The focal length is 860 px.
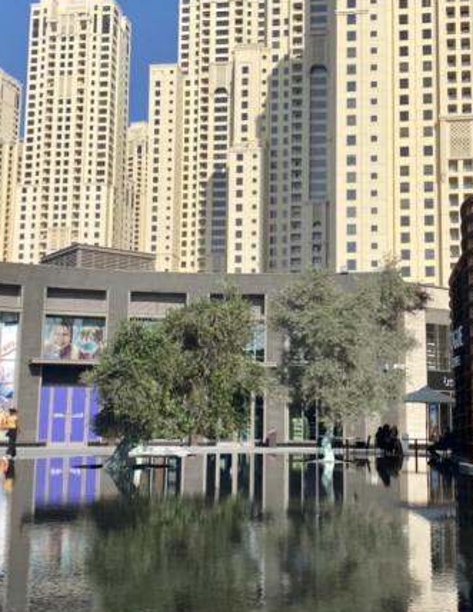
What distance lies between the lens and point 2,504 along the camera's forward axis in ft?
67.3

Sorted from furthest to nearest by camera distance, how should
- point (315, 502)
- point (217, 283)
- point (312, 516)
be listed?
1. point (217, 283)
2. point (315, 502)
3. point (312, 516)

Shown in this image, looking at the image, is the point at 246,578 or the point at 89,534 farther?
the point at 89,534

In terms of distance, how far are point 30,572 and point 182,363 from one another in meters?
23.1

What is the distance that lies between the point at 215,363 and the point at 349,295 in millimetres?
10269

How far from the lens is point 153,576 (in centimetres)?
1063

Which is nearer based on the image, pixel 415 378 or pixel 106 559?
pixel 106 559

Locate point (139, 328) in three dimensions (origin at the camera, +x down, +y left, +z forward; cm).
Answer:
(90, 391, 3488)

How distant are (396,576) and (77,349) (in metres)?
52.6

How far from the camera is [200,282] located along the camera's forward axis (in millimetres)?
63310

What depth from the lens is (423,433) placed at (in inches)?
2600

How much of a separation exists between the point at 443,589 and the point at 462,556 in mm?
2785

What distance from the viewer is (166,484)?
1076 inches

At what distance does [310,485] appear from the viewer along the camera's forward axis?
88.6 ft

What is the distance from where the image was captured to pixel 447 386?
6170 cm

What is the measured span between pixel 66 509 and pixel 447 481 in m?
14.9

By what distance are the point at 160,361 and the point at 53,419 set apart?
3121 cm

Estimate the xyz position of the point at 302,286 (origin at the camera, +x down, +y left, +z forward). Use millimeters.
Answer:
(-918, -3146, 40755)

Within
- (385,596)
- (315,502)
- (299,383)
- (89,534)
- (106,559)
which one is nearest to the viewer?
(385,596)

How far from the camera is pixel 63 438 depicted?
62.4 meters

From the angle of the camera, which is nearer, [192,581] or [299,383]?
[192,581]

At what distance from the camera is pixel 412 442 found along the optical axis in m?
63.7

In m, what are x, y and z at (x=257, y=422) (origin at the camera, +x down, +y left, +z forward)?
(8.67, -1.61, 63.85)
